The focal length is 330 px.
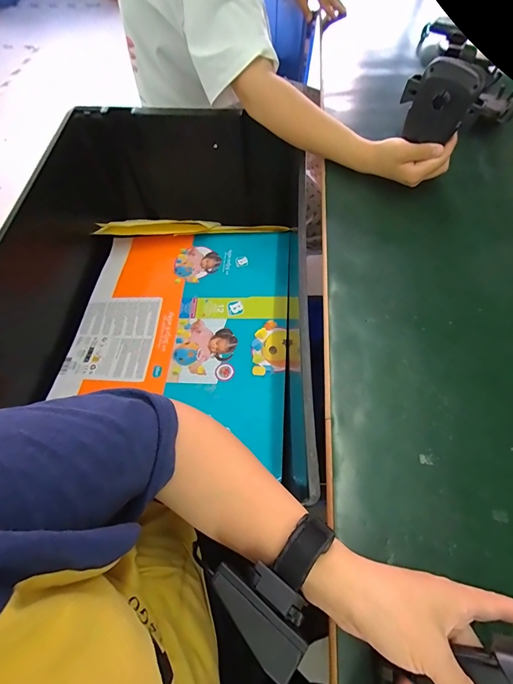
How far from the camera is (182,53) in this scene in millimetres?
619

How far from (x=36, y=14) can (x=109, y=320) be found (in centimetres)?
188.1

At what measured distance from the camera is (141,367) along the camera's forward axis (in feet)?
1.887

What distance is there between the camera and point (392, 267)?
0.413 m

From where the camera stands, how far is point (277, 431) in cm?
50.9

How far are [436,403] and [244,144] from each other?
0.574 metres

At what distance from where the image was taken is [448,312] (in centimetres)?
38.5

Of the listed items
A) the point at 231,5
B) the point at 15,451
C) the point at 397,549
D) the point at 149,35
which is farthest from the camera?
the point at 149,35

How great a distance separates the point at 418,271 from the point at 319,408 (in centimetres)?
21.1

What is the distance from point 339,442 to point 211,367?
290 millimetres

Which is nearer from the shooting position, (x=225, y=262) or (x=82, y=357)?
(x=82, y=357)

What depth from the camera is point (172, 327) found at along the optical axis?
60.6cm

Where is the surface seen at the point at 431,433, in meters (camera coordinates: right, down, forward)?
(0.173, 0.090, 0.328)

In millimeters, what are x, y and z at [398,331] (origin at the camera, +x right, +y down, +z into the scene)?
(162, -11, 379)

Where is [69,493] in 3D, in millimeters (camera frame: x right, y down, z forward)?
(-100, 81, 177)

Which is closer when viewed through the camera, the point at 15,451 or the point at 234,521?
the point at 15,451

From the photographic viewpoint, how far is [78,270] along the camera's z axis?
0.655 meters

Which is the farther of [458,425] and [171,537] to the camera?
[171,537]

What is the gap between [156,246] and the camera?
676mm

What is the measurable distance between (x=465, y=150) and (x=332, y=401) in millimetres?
464

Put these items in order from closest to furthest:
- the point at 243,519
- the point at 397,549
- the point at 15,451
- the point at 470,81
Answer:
1. the point at 15,451
2. the point at 243,519
3. the point at 397,549
4. the point at 470,81

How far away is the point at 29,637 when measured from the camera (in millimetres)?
139

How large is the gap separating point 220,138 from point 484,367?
0.580 m
